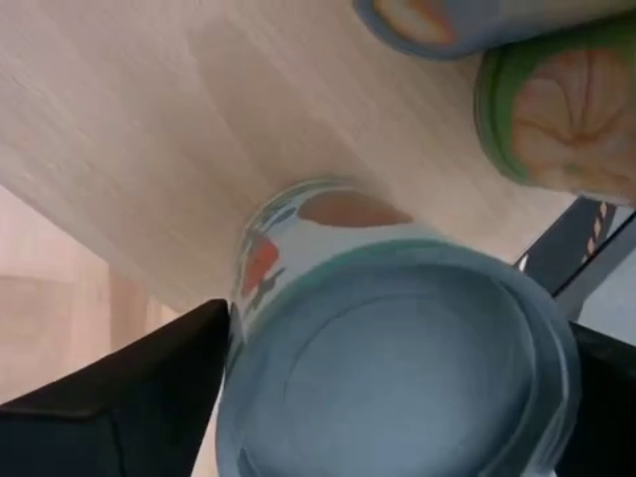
where's the can seen at [615, 100] from the tool tip, lateral vertical and depth
=> right 5.7 cm, up 5.2 cm, forward 1.0 cm
